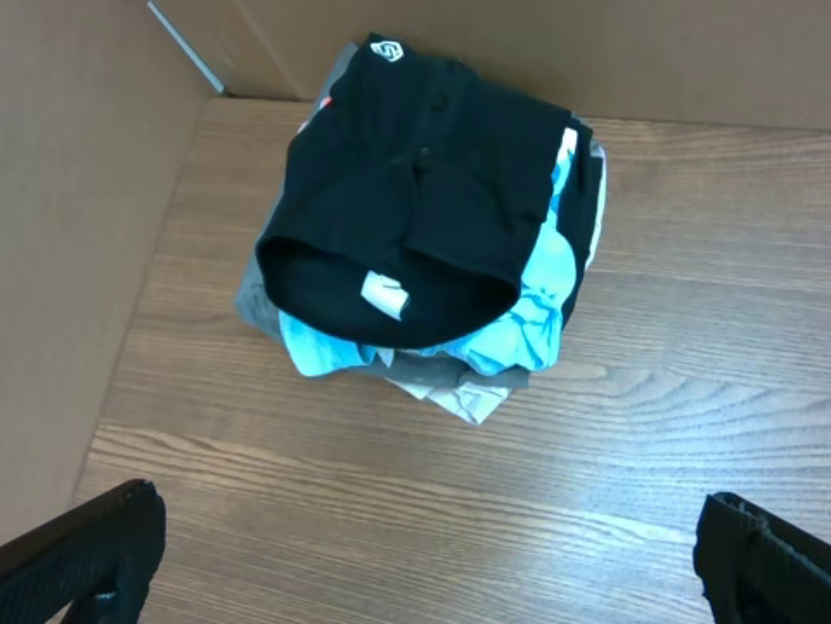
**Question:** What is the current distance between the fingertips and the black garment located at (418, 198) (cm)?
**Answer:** 28.2

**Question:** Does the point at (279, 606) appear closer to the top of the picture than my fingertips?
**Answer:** no

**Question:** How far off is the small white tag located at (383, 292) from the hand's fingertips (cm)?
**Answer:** 26.9

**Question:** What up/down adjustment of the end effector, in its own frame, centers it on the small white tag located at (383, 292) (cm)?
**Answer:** 7.3 down

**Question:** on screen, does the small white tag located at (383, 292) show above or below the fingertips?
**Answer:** above

